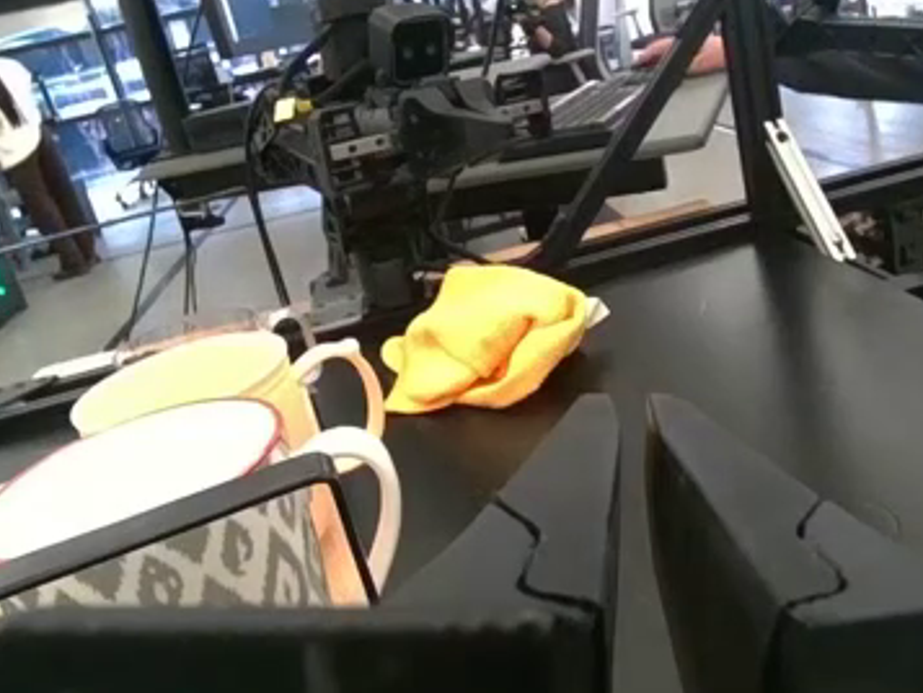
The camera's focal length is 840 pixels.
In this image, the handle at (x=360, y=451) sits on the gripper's left.
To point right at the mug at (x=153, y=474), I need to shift 0.12 meters to the left and 0.07 meters down.
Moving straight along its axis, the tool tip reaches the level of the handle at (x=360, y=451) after 0.11 meters.
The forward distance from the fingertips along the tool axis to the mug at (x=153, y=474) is 0.10 meters.
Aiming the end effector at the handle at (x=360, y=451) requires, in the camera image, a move down.
